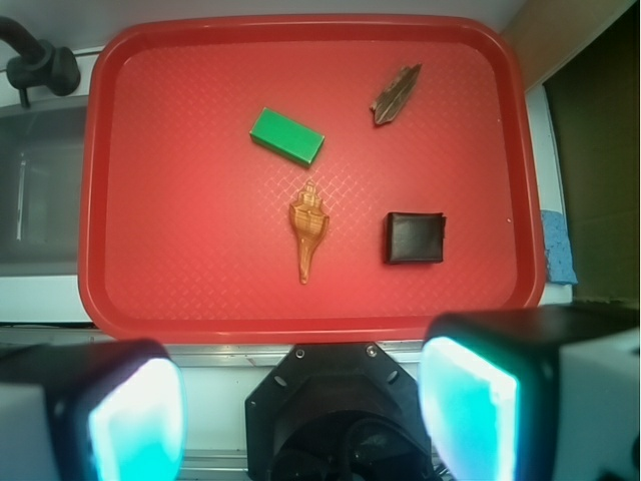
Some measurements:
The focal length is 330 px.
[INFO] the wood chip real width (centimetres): 2.2
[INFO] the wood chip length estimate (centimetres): 7.0
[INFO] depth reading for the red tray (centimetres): 28.3
